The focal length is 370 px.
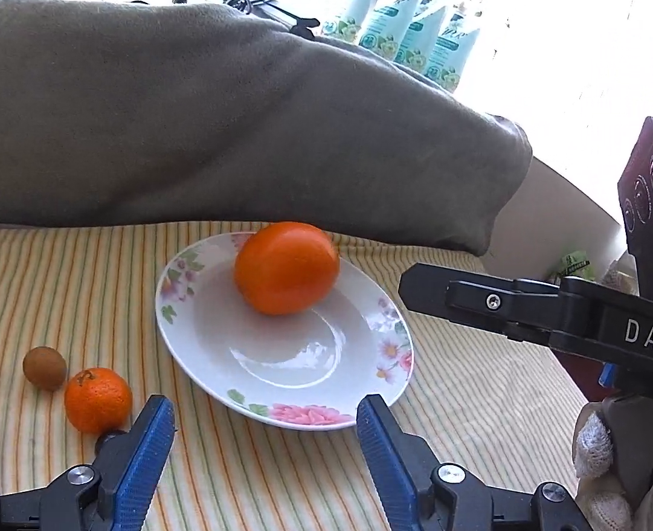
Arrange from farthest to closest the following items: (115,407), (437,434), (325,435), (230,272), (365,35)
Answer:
1. (365,35)
2. (230,272)
3. (437,434)
4. (325,435)
5. (115,407)

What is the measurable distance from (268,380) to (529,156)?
1.481ft

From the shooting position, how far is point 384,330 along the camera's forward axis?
0.28 metres

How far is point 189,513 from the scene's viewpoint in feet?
0.46

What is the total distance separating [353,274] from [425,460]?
9.10 inches

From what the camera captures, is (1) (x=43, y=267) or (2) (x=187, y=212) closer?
(1) (x=43, y=267)

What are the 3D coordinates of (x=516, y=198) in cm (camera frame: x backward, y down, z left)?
(-58.8, -12.3, -33.6)

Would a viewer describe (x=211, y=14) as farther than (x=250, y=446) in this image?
Yes

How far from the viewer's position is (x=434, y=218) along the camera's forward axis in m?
0.43

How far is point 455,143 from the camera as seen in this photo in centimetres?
38.5

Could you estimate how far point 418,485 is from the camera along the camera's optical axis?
2.73 inches

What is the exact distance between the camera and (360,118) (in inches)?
12.78

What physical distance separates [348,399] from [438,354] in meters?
0.13

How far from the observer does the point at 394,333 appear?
27.2 cm

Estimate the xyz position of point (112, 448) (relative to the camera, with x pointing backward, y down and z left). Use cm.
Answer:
(-7.2, 4.5, 5.2)

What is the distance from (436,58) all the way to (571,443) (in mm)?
553

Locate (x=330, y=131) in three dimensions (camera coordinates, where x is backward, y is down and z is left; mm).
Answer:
(-321, -120, -6)

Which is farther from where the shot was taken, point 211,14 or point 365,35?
point 365,35

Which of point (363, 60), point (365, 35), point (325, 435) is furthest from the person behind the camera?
point (365, 35)

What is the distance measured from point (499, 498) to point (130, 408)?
168mm

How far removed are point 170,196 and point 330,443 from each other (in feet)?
0.76

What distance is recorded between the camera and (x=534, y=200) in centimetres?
59.3

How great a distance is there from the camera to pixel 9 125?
18.2 cm
